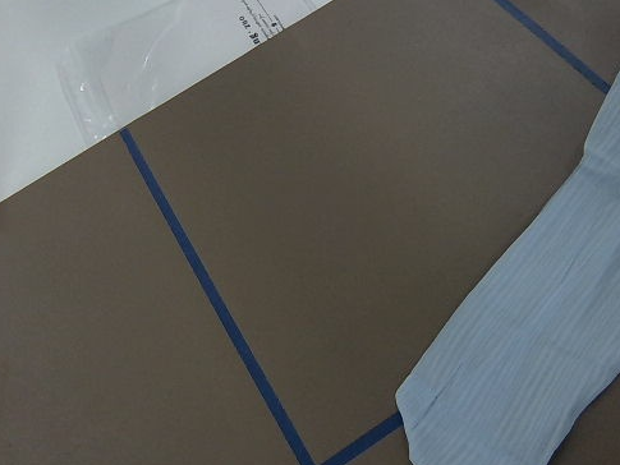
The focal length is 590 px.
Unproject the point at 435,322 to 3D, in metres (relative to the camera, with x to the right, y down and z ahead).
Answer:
(0.102, 0.073, 0.485)

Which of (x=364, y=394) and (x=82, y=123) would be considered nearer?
(x=364, y=394)

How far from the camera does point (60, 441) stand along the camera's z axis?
0.50m

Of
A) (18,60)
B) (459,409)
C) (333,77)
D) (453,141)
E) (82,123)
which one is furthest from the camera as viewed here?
(18,60)

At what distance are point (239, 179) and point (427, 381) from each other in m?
0.26

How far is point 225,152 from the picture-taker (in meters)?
0.59

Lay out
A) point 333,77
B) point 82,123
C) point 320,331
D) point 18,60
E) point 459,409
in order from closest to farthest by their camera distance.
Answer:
1. point 459,409
2. point 320,331
3. point 333,77
4. point 82,123
5. point 18,60

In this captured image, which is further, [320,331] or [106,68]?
[106,68]

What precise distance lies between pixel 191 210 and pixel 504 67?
1.098 feet

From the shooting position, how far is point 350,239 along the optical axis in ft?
1.74

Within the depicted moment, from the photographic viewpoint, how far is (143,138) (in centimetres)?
62.2

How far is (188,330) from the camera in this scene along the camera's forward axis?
524 millimetres

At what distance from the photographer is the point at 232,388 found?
495mm

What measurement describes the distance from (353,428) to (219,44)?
54.7 centimetres

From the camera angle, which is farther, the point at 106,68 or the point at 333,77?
the point at 106,68

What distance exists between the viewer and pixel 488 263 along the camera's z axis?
497 millimetres

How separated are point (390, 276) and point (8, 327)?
0.36 meters

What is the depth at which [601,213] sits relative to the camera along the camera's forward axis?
49.3 centimetres

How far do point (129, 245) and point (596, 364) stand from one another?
41.6cm

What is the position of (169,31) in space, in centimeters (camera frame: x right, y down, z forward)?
(-19.6, -28.1, 82.4)

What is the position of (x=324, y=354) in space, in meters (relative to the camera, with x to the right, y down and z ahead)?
(0.012, 0.100, 0.492)

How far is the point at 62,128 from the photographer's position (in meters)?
0.79

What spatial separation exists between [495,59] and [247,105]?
253 mm
